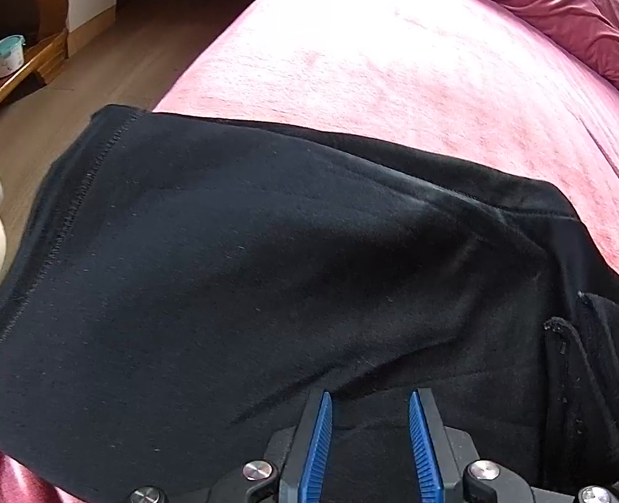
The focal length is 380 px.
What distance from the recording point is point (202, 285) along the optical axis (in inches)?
6.66

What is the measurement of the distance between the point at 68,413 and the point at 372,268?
0.16 metres

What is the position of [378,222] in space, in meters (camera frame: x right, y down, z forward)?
(0.038, -0.016, 0.205)

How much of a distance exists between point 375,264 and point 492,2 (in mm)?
976

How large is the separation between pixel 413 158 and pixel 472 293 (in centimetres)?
9.8

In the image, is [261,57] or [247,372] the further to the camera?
[261,57]

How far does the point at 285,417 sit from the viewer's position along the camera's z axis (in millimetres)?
148

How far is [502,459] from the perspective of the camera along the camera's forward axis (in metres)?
0.15

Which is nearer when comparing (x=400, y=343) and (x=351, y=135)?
(x=400, y=343)

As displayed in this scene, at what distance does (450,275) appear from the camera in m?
0.20

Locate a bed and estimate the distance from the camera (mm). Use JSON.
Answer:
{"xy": [439, 73], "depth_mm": 351}

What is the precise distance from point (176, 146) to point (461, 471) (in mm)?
213

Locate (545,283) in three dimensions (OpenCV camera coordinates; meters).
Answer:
(0.156, 0.018, 0.214)

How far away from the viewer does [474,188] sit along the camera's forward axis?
0.791ft

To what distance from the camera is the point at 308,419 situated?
0.317ft

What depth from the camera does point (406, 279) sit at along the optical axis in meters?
0.19

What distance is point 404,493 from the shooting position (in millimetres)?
136
